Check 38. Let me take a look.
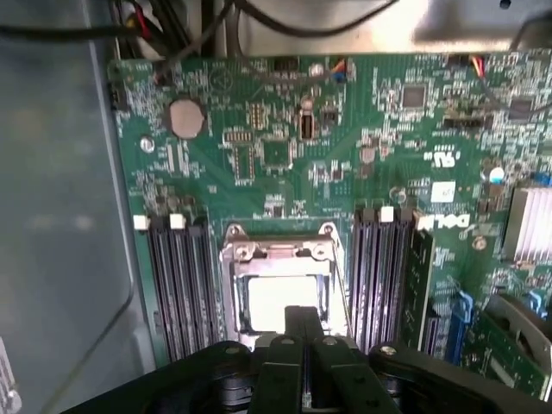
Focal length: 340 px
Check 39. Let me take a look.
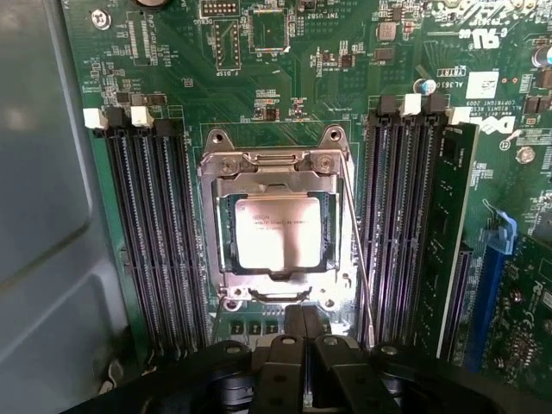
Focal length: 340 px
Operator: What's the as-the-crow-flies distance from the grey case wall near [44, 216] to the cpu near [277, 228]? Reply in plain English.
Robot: It comes to 101 millimetres.
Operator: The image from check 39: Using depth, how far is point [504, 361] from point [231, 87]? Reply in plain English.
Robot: Close to 194 millimetres.
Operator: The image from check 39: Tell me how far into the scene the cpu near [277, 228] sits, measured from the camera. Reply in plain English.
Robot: 171 millimetres from the camera.
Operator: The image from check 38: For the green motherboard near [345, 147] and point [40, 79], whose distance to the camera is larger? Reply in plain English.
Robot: It would be the green motherboard near [345, 147].
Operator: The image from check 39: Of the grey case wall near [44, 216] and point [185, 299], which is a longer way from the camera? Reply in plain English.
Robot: My answer is point [185, 299].
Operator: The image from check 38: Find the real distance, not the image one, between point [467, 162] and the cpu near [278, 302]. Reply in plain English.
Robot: Close to 139 millimetres.
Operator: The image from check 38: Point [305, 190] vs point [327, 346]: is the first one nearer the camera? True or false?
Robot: false
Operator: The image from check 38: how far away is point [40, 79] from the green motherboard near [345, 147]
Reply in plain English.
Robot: It comes to 144 millimetres.
